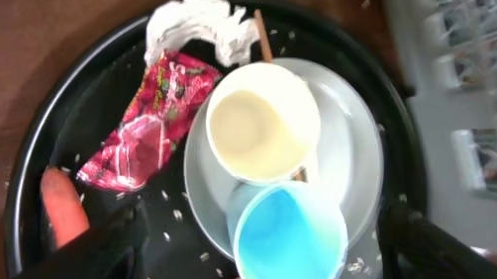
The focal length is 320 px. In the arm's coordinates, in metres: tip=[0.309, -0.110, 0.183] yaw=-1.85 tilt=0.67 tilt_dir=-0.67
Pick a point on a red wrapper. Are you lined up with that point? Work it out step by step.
Red wrapper: at (150, 125)
Where the gripper would land if lowered vertically: (198, 174)
Error right in the picture ≈ -0.040 m
Error up in the picture ≈ 0.039 m
Picture right, in the arm's axes = (cos(yaw), sin(yaw)) = (cos(-1.85), sin(-1.85)) = (-0.276, -0.961)
Picture up, in the arm's axes = (-sin(yaw), cos(yaw)) = (0.961, -0.276)
Move = error right * picture right + error up * picture up = -0.040 * (-0.276, -0.961) + 0.039 * (0.961, -0.276) = (0.049, 0.028) m
Goal = tip + move = (0.309, -0.110) + (0.049, 0.028) = (0.358, -0.082) m
Length of the move = sqrt(0.049^2 + 0.028^2) = 0.056 m
Lined up (within 0.02 m)? 0.056 >= 0.02, so no
